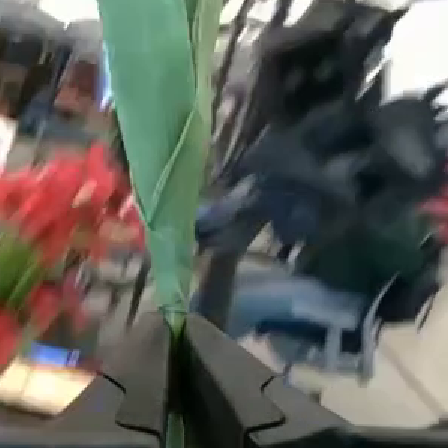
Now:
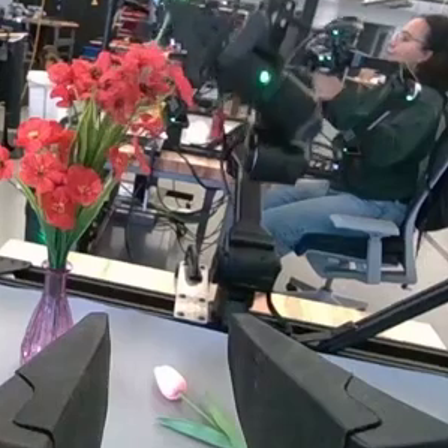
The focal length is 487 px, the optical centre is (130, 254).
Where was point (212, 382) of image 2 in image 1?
out of view
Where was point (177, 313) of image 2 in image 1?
out of view
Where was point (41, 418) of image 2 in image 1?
on the gripper
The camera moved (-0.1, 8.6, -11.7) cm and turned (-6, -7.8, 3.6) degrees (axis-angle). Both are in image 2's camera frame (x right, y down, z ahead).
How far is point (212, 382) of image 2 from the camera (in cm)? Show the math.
In image 1: out of view, so can't triangulate
Depth ≈ 60.1 cm
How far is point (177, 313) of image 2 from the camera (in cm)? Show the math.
In image 1: out of view, so can't triangulate
Depth ≈ 71.5 cm
